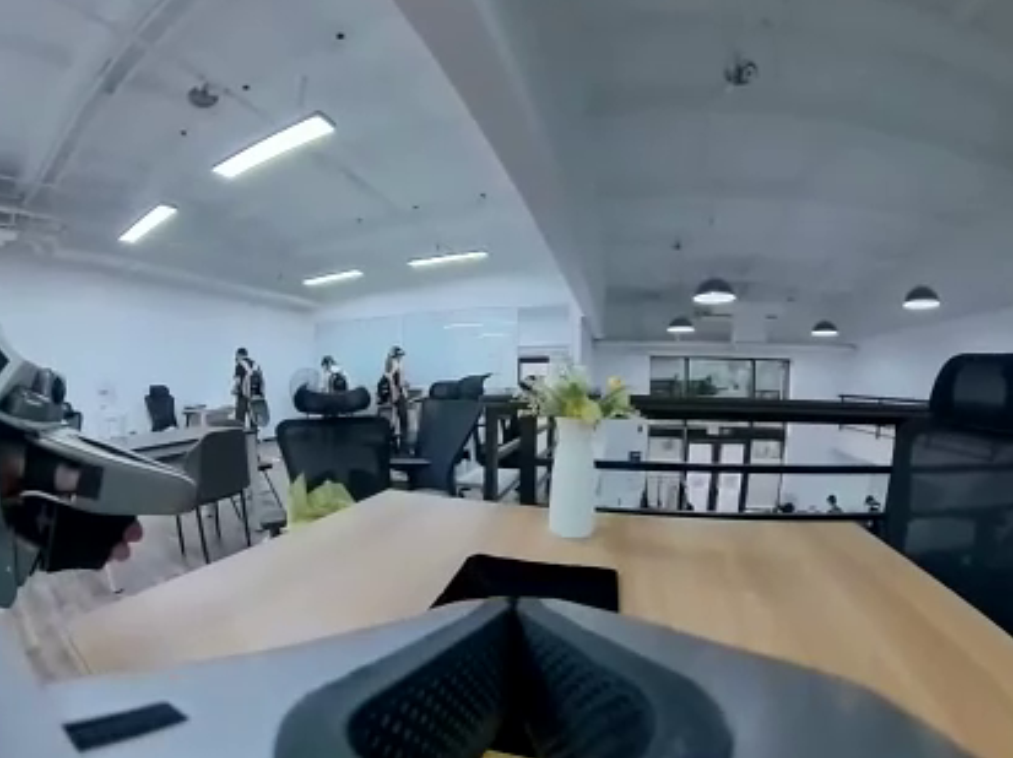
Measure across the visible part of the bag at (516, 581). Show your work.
Physical size ≈ 24.8 cm
Edge pixels: (450, 581), (617, 583)
Apparent size = √((617 - 450)² + (583 - 581)²) = 167 px
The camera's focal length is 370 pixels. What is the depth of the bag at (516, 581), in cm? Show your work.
Distance = focal length × physical size / apparent size = 370 × 24.8 / 167 = 54.9 cm
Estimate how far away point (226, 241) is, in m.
4.426
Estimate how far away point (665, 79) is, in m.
2.233
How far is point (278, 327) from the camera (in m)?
5.605
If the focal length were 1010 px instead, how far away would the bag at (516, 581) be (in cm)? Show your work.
Distance = focal length × physical size / apparent size = 1010 × 24.8 / 167 = 150.0 cm
